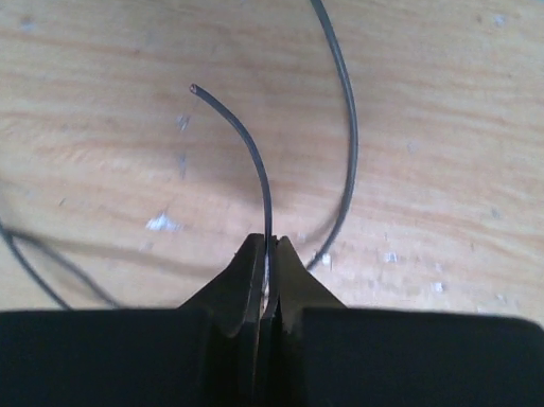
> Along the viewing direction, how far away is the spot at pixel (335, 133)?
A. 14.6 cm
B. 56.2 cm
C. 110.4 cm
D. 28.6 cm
A
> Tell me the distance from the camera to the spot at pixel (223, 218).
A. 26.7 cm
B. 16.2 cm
B
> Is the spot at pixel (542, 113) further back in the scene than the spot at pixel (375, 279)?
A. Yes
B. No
B
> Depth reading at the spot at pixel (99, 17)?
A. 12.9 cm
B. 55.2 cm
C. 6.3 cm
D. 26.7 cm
A
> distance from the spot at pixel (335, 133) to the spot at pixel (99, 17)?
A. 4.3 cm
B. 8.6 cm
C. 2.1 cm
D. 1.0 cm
B
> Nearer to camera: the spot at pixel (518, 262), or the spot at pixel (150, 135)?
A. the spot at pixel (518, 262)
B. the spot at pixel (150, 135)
B
